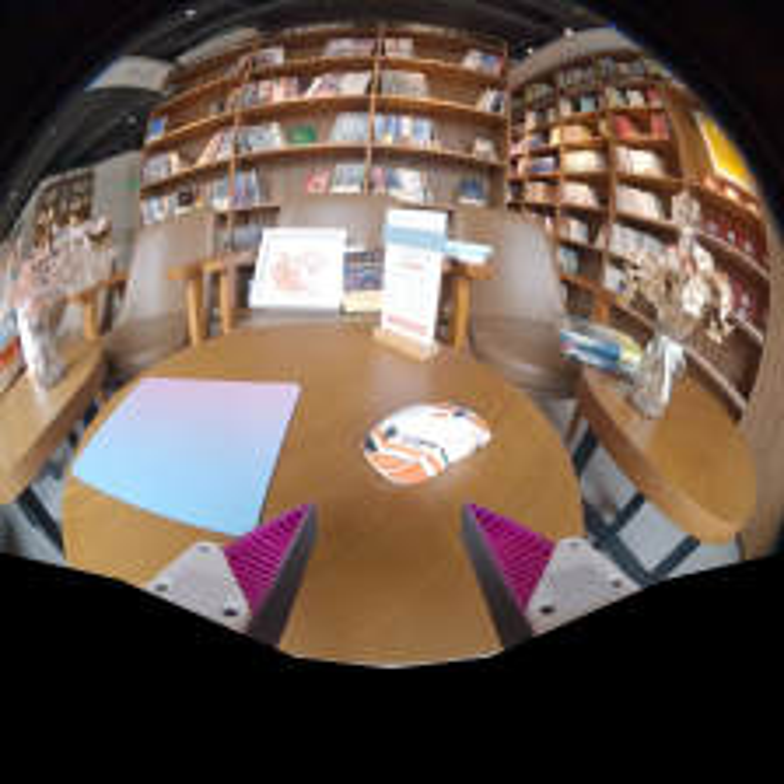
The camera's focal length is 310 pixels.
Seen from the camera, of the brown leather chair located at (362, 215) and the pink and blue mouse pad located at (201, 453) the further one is the brown leather chair.
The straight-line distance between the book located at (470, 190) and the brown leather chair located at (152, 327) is 190.3 cm.
